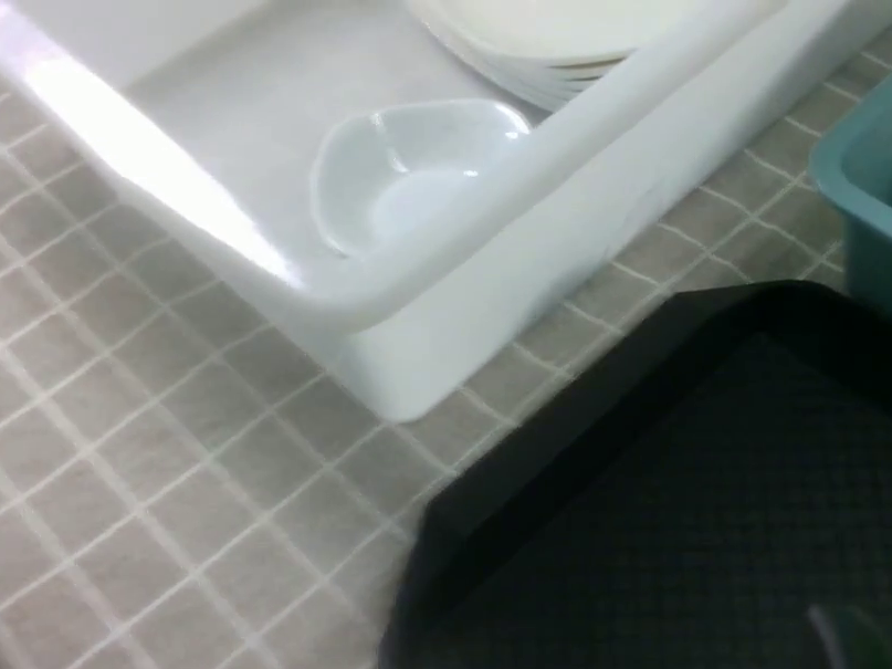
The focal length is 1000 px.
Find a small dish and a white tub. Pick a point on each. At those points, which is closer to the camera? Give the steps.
Small dish: pixel (402, 156), depth ≈ 57.9 cm
White tub: pixel (196, 90), depth ≈ 64.5 cm
Depths: 57.9 < 64.5
Closer to the camera: small dish
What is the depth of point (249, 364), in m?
0.53
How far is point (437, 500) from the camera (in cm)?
44.8
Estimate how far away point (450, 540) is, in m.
0.44
